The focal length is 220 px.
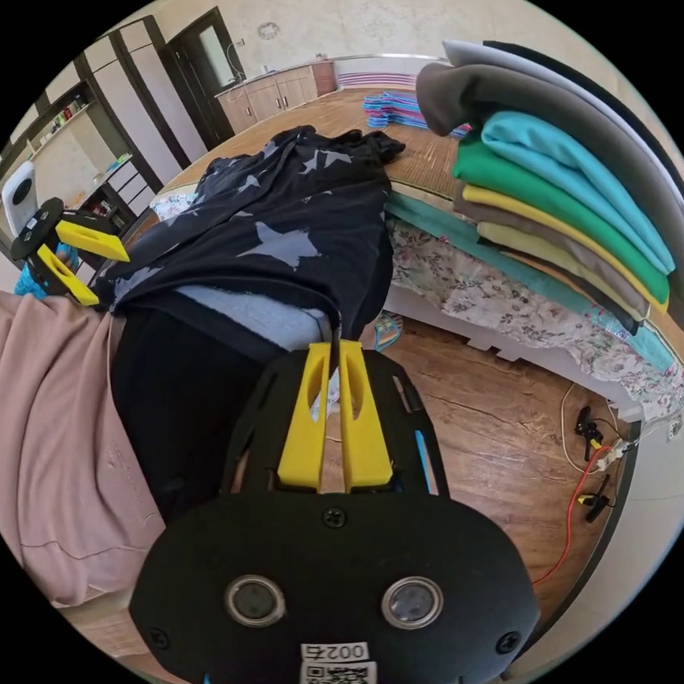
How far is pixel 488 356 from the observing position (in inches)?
42.55

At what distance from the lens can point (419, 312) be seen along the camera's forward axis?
3.400 feet

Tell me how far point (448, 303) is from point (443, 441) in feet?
2.204

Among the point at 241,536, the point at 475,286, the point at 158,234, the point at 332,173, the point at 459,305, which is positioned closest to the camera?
the point at 241,536

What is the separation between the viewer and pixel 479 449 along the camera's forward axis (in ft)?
2.987

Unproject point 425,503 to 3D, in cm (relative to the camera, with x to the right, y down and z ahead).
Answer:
(2.3, 4.3, 4.7)

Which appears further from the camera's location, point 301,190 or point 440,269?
point 440,269

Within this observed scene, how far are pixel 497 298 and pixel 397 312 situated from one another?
573 millimetres

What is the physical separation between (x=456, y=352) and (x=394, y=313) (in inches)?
15.93

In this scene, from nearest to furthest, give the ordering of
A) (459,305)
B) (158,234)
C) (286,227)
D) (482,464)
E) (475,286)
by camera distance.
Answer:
(286,227) → (158,234) → (475,286) → (459,305) → (482,464)

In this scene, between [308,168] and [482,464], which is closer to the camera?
[308,168]

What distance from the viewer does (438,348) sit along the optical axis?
44.70 inches

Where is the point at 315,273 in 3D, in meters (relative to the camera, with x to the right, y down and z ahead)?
(-0.032, -0.083, 0.260)

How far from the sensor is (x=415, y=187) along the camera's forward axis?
1.526 feet

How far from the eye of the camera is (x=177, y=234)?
14.61 inches

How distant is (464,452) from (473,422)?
0.535 ft

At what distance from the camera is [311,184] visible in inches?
17.79

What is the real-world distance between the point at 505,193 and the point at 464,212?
11.5 cm

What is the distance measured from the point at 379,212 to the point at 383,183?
11.9 cm

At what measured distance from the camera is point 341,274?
291 mm

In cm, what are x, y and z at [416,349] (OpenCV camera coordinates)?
(40.3, 3.6, 115.2)

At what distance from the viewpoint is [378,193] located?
415 millimetres
